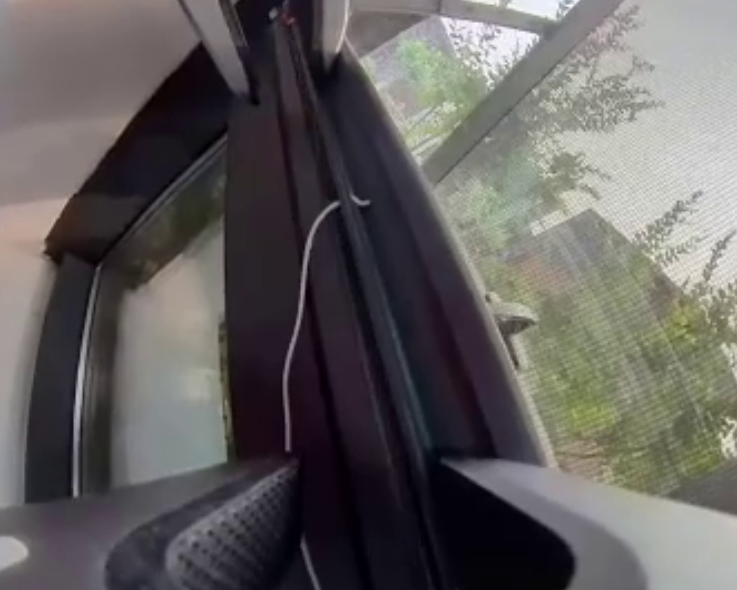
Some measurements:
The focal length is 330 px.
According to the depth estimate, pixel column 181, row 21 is 31.9cm from the camera.
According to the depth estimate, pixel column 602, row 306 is 37.5cm from the camera.
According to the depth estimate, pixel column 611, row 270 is 37.1cm from the camera.
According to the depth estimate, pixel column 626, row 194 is 37.1cm from the camera.
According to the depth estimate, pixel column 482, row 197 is 53.8cm from the camera.
